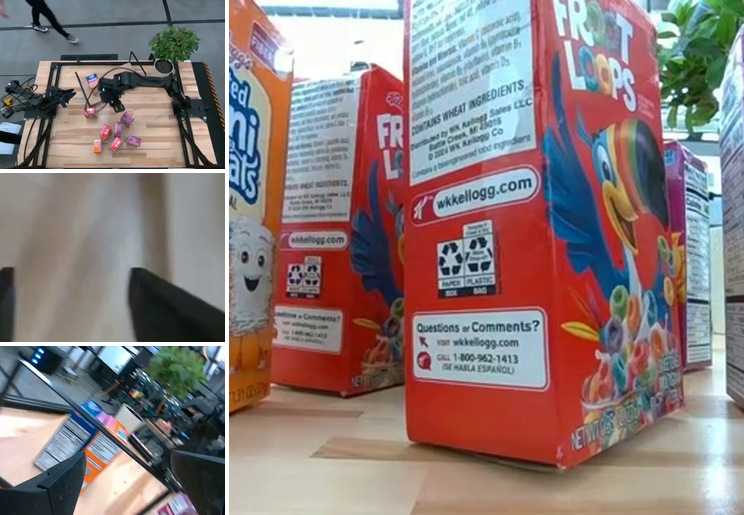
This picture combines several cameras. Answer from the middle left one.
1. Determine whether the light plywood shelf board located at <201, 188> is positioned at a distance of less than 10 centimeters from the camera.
No
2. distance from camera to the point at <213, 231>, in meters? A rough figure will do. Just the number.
0.28
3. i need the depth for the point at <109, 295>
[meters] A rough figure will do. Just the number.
0.31
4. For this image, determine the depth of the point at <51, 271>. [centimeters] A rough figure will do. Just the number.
30
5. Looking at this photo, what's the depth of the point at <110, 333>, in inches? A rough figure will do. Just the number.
12
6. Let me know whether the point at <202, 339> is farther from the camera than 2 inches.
Yes
